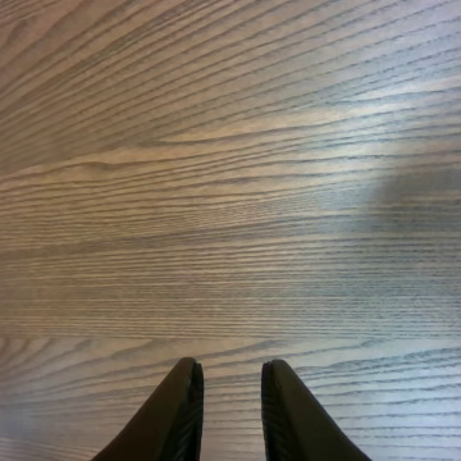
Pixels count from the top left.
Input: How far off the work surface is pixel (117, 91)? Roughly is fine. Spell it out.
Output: zero centimetres
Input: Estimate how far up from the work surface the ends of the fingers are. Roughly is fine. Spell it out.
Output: twenty centimetres
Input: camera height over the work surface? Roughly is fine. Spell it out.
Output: twenty-eight centimetres
